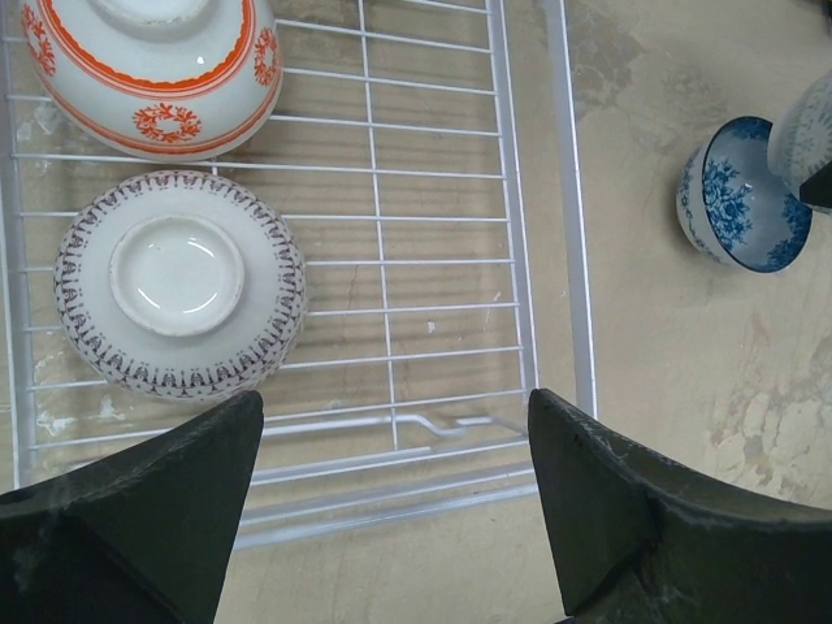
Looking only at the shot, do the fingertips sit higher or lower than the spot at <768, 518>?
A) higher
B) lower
A
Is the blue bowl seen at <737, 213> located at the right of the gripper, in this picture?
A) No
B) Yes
B
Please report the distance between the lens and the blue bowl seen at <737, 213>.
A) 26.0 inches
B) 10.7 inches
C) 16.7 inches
C
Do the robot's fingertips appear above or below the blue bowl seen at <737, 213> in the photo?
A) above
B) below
B
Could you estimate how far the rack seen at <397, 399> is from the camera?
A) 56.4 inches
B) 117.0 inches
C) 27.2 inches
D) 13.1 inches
D
